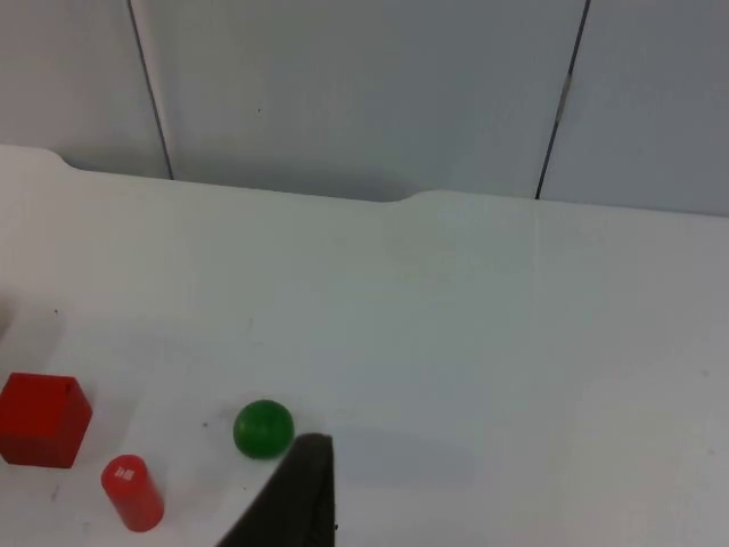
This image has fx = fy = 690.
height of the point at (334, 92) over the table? Approx. 11.1 cm
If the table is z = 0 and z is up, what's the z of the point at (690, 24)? Approx. 20.5 cm
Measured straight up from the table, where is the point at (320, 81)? Approx. 12.3 cm
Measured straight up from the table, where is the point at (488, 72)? Approx. 14.7 cm
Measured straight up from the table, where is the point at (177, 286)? Approx. 0.0 cm
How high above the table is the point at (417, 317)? Approx. 0.0 cm
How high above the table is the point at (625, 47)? Approx. 18.0 cm
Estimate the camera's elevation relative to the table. Approx. 47.4 cm
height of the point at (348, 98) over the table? Approx. 10.7 cm
